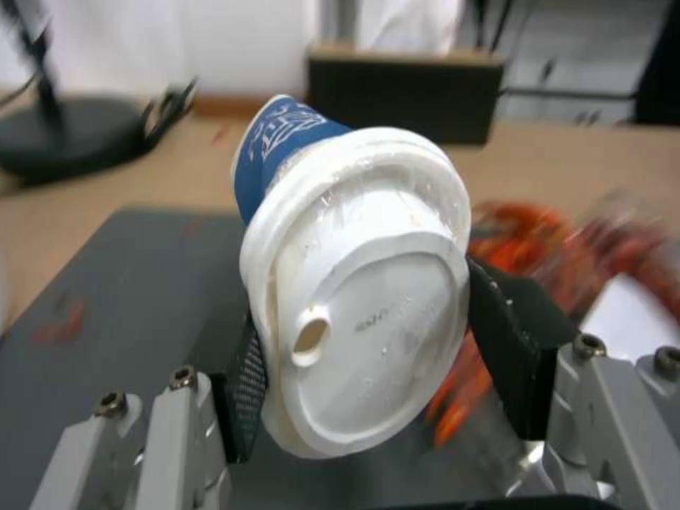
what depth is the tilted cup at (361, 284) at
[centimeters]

9.6

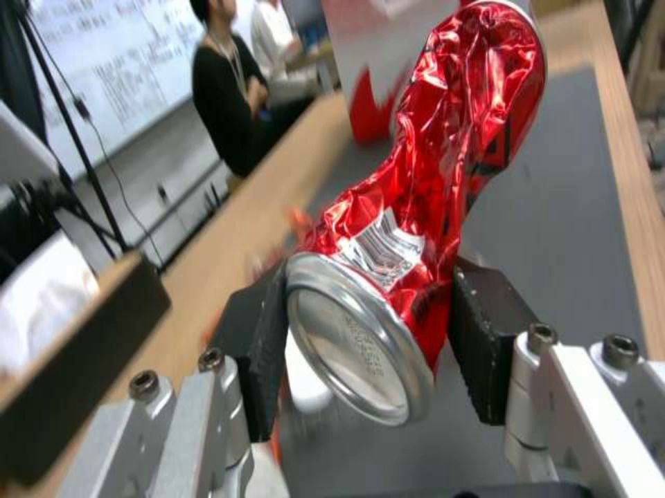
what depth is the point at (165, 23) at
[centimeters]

252.2

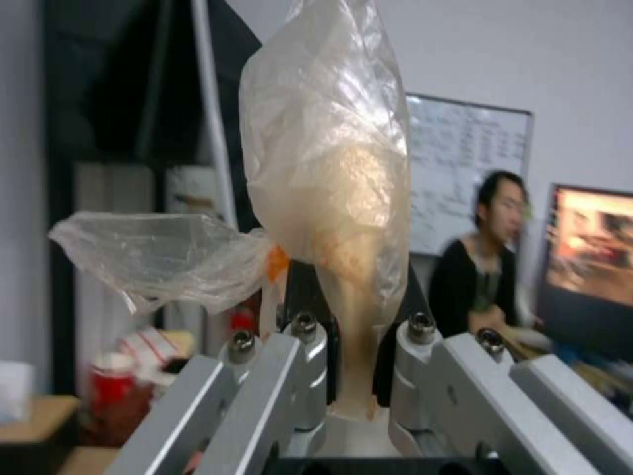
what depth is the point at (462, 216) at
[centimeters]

222.7

